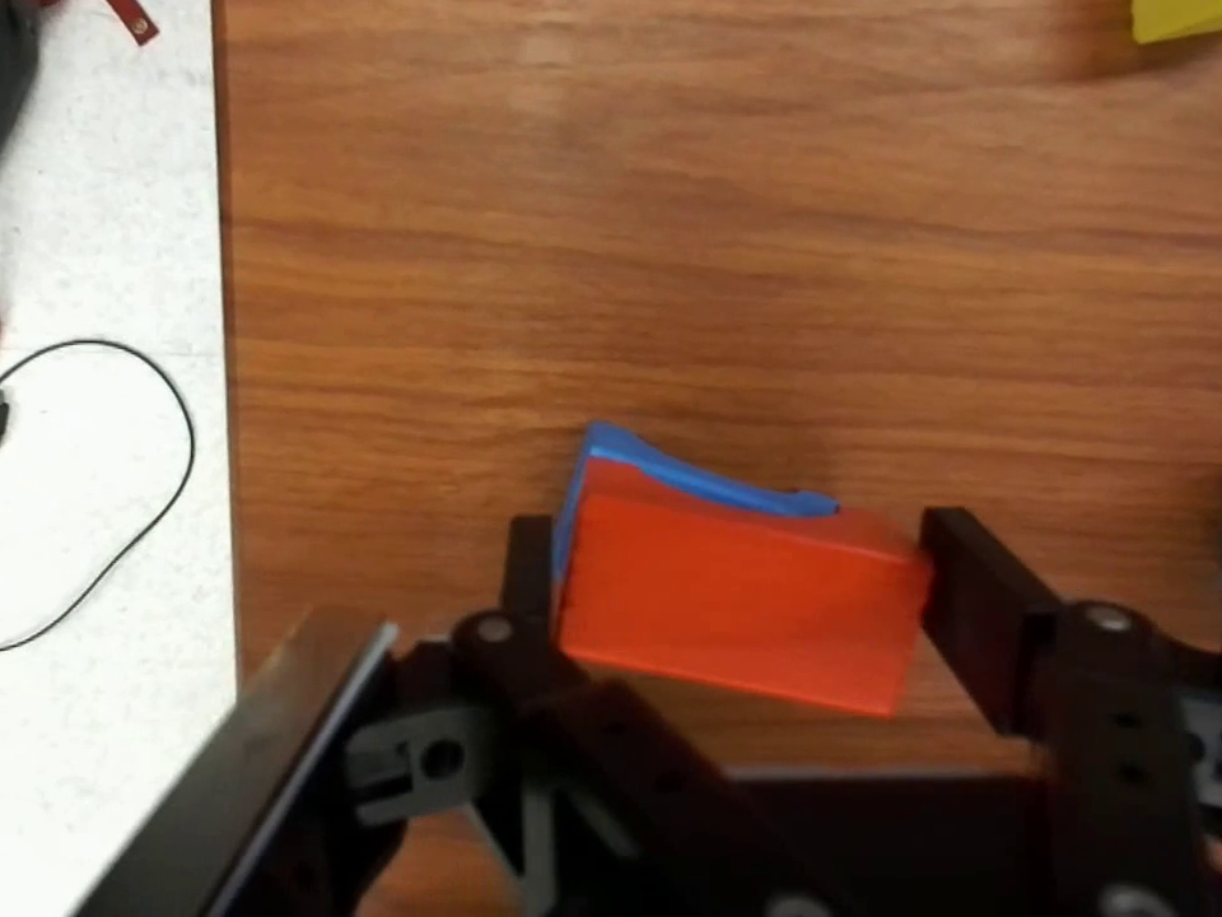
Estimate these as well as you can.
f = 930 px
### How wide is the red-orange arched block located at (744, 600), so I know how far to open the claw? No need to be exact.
3 cm

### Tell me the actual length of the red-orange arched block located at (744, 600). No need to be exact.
Maybe 6 cm.

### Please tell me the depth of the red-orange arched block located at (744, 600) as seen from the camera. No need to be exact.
16 cm from the camera.

